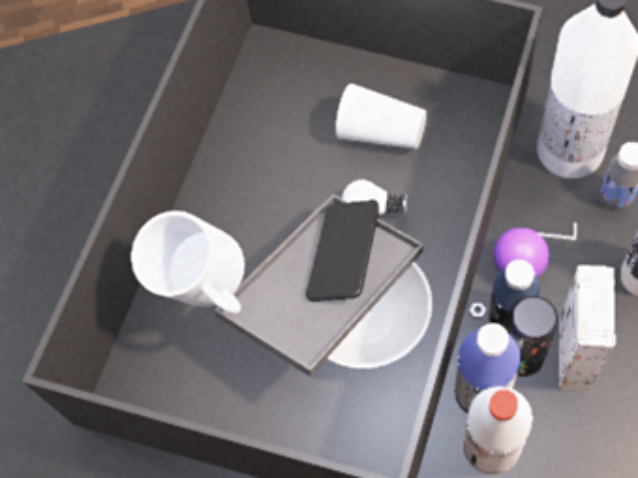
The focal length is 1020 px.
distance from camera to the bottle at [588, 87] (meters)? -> 1.11 m
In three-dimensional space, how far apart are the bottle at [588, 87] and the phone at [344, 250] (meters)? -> 0.33 m
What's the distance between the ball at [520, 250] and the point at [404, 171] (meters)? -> 0.21 m
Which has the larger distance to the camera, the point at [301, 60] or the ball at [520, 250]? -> The point at [301, 60]
